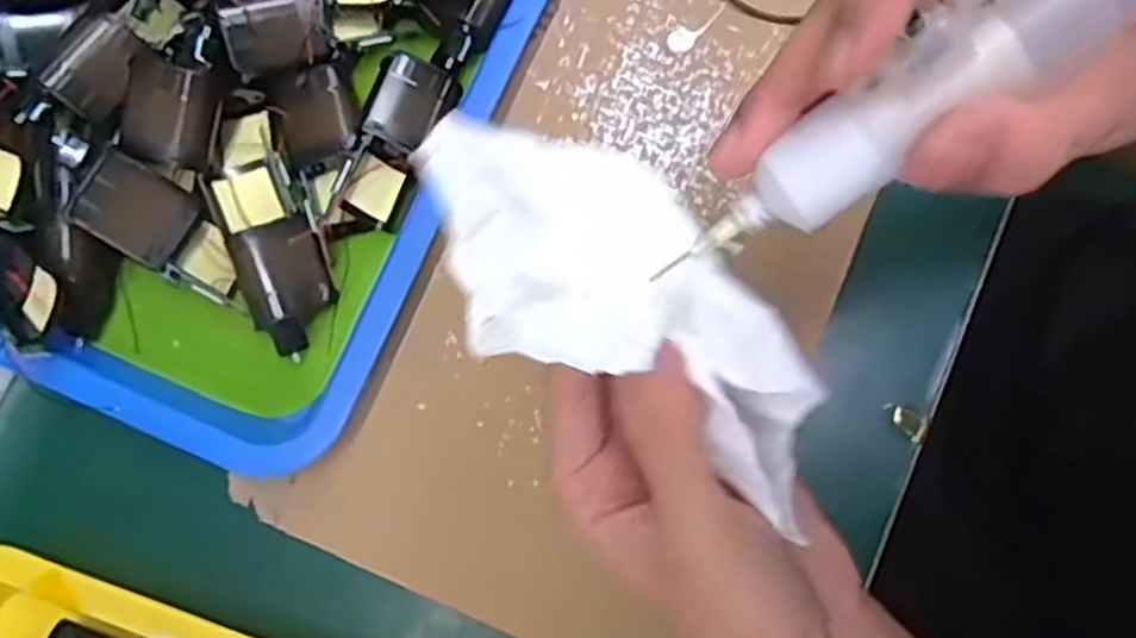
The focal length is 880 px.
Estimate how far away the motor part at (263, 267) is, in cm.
39.3
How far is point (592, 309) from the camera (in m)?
0.208
